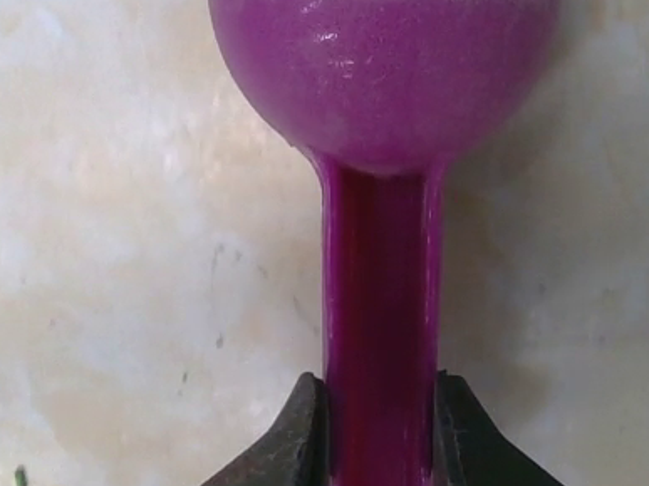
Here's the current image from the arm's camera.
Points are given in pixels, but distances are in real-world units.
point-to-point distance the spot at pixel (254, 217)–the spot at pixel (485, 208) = 1.9 in
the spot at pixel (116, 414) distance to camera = 6.8 in
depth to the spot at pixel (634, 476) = 6.2 in
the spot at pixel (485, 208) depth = 5.9 in
